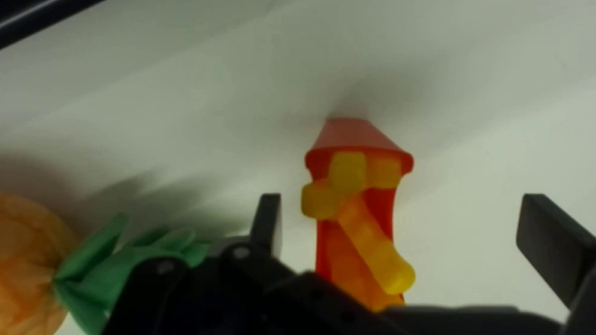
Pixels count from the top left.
Say the depth of the surface at (233, 200). [millimetres] Answer in JSON.
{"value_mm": 231}

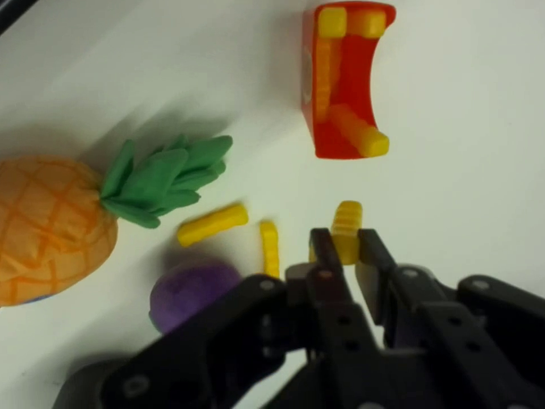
Say the depth of the surface at (296, 389). [millimetres] Answer in JSON.
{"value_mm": 86}

